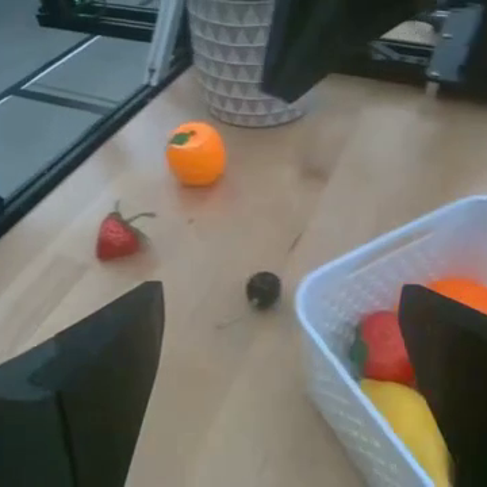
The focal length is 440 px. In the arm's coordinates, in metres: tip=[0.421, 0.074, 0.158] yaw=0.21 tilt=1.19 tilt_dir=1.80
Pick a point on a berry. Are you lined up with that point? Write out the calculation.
Berry: at (265, 287)
Where the gripper would land, going straight down: below the picture
Error right in the picture ≈ 0.001 m
Error up in the picture ≈ 0.131 m
Picture right, in the arm's axes = (cos(yaw), sin(yaw)) = (cos(0.21), sin(0.21)) = (0.978, 0.208)
Picture up, in the arm's axes = (-sin(yaw), cos(yaw)) = (-0.208, 0.978)
Move = error right × picture right + error up × picture up = 0.001 × (0.978, 0.208) + 0.131 × (-0.208, 0.978) = (-0.026, 0.128) m
New position = tip + move = (0.421, 0.074) + (-0.026, 0.128) = (0.395, 0.202) m
Length of the move = √((-0.026)² + 0.128²) = 0.131 m
Lined up (within 0.02 m)? 0.131 ≥ 0.02, so no
